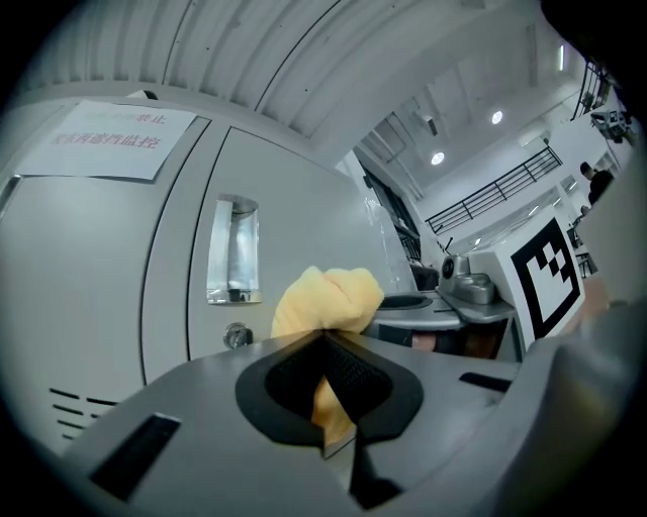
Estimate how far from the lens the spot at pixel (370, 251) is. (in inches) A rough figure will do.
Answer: 11 in
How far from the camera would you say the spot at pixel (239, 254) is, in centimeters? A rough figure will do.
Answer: 12 cm
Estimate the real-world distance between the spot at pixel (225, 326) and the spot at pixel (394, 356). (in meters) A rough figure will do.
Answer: 0.11 m
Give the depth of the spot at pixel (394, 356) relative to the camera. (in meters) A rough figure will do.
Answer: 0.06 m
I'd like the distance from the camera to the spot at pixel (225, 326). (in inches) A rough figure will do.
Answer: 4 in
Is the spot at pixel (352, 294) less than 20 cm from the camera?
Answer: yes
